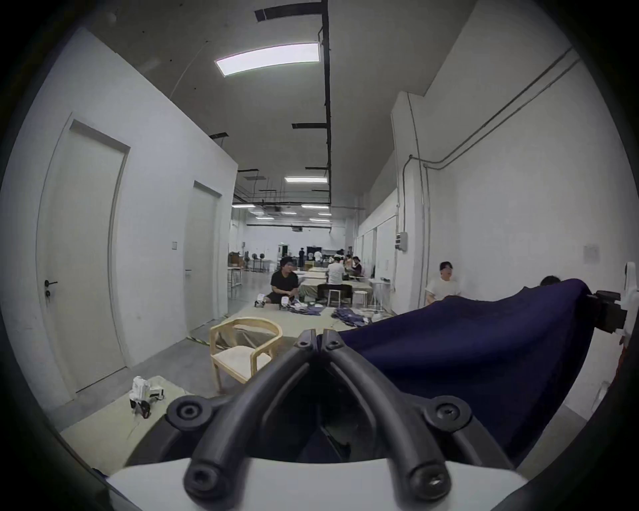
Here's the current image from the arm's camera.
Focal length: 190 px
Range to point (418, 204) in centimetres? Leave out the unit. 321
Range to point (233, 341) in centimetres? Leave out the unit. 150
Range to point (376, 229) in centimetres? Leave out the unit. 615
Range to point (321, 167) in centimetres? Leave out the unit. 801
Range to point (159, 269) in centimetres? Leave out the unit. 172
